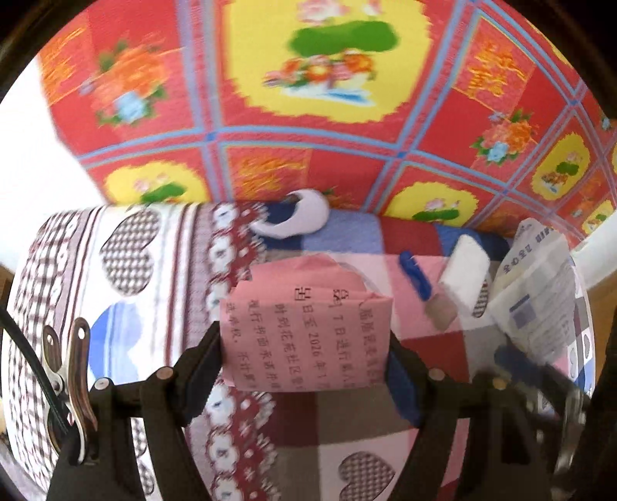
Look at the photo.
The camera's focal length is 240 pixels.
| the surface at x=251, y=260 z distance from camera | 0.188 m |
| the surface at x=141, y=132 z distance from camera | 0.128 m |
| the surface at x=413, y=272 z distance from camera | 0.199 m |
| the surface at x=457, y=397 z distance from camera | 0.056 m |
| the surface at x=343, y=338 z distance from camera | 0.093 m |
| the surface at x=332, y=376 z distance from camera | 0.096 m |
| the surface at x=251, y=292 depth from viewpoint | 0.099 m |
| spatial distance the surface at x=141, y=132 to the surface at x=251, y=292 | 0.150 m |
